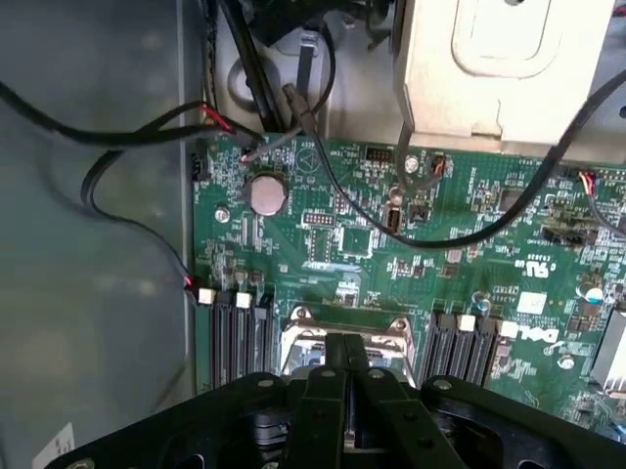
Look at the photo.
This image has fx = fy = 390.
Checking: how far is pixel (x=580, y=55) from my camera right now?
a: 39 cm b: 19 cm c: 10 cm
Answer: c
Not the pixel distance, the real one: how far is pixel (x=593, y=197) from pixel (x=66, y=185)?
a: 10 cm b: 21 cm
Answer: b
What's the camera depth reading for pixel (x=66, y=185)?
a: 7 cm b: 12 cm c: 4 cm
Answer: b
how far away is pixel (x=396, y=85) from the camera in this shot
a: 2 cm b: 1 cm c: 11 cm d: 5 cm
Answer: c
